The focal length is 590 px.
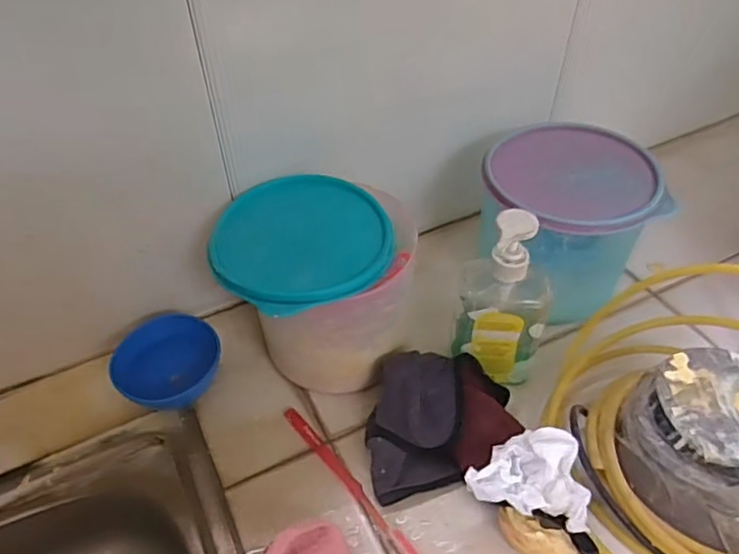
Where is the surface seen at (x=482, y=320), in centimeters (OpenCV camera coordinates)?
(9.8, 3.8, 53.0)

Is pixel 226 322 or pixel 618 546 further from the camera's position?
pixel 226 322

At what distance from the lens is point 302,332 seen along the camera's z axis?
0.529 meters

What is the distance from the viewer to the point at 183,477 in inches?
21.57

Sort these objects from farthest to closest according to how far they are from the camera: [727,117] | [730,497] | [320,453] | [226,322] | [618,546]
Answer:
1. [727,117]
2. [226,322]
3. [320,453]
4. [618,546]
5. [730,497]

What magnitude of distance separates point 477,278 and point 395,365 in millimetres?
112

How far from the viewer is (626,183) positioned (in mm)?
582

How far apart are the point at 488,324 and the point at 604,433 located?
13.1cm

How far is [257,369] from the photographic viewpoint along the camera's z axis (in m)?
0.625

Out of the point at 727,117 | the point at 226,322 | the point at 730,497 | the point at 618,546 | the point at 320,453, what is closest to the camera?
the point at 730,497

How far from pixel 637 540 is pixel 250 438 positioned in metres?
0.341

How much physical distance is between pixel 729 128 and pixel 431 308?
58.9 centimetres

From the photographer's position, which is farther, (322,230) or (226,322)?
(226,322)

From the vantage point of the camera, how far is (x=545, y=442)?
1.637 feet

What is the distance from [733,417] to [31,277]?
0.613m

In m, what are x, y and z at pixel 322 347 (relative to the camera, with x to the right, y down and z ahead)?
(-0.043, 0.064, 0.534)

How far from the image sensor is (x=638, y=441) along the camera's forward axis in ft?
1.595

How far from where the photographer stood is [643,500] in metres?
0.493

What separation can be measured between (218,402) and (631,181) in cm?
45.7

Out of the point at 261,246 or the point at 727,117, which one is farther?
the point at 727,117

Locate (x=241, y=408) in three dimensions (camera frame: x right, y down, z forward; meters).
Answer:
(-0.131, 0.134, 0.594)

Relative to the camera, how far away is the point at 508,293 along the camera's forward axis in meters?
0.539

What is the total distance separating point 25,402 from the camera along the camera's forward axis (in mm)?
595
